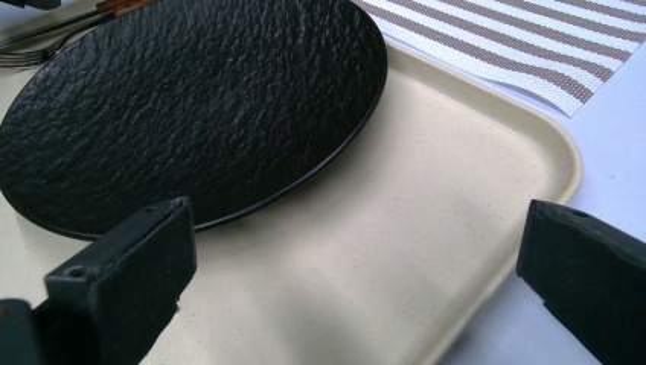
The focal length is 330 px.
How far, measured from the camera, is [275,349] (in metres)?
0.12

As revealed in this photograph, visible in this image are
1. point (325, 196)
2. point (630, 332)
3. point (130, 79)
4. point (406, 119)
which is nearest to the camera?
point (630, 332)

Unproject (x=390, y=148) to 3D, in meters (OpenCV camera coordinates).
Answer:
(0.034, -0.017, 0.166)

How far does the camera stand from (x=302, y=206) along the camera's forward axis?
15.3cm

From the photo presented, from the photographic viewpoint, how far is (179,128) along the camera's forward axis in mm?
179

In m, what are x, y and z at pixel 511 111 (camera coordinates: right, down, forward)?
(0.092, -0.034, 0.161)

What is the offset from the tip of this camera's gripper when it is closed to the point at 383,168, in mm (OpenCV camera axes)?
(20, -13, 47)

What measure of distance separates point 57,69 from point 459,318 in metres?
0.26

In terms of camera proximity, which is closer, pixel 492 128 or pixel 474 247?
pixel 474 247

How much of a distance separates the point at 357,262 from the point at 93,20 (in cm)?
30.3

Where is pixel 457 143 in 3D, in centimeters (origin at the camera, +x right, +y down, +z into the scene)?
(6.7, -1.9, 16.3)

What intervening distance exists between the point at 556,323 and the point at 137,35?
0.28 meters

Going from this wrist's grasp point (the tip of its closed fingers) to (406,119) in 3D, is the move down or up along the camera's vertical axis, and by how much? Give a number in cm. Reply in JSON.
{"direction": "up", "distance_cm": 4.0}

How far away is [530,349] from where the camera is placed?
0.370ft

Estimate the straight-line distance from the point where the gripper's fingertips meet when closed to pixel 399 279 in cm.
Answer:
4.1

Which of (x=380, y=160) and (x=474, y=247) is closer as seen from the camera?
(x=474, y=247)

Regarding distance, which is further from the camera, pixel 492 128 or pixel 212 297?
pixel 492 128

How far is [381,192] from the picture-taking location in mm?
152

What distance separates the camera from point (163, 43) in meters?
0.22

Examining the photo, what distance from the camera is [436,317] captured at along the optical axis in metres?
0.12

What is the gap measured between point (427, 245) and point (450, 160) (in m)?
0.05

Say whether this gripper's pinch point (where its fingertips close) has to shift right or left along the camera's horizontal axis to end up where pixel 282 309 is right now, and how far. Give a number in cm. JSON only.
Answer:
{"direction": "left", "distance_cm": 2.4}

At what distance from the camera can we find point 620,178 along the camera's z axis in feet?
0.48

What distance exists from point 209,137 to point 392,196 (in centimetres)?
9.7

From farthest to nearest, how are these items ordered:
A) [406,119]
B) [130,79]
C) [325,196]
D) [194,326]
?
[130,79]
[406,119]
[325,196]
[194,326]

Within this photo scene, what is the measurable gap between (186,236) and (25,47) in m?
0.30

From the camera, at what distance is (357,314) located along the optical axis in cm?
12.3
